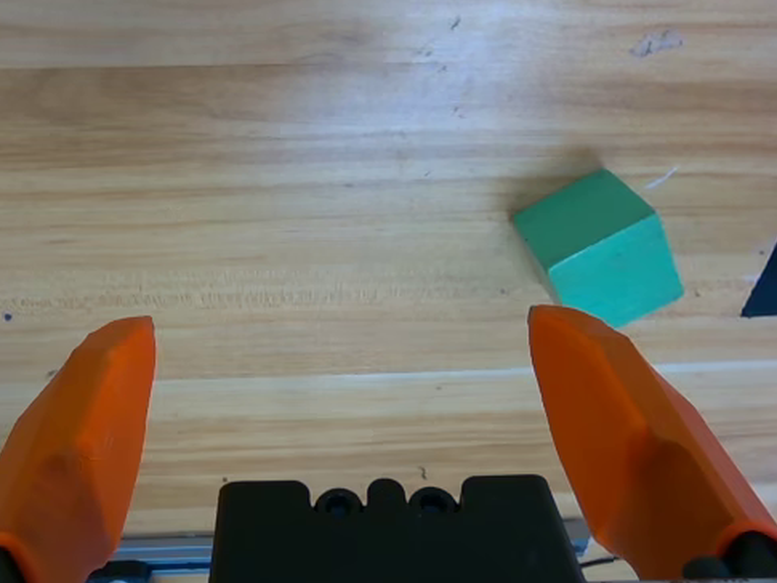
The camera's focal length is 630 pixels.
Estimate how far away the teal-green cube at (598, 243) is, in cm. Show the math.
Physical size ≈ 5.5 cm
Edge pixels: (568, 185), (637, 317)
Apparent size = √((637 − 568)² + (317 − 185)²) = 149 px
Distance = focal length × physical size ÷ apparent size = 630 × 5.5 ÷ 149 = 23.3 cm
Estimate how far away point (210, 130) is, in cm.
22.6
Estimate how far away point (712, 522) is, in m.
0.081
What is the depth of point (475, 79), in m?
0.220
